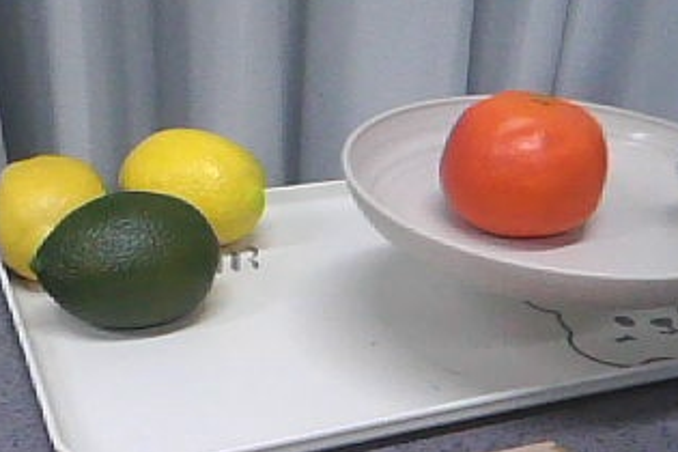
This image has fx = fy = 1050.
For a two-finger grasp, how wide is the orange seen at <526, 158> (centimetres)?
6.9

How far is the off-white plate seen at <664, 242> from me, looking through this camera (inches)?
18.4

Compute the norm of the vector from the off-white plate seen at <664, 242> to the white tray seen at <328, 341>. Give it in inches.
6.2

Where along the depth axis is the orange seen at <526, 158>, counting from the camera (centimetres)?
43.6

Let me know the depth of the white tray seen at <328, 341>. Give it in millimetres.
501

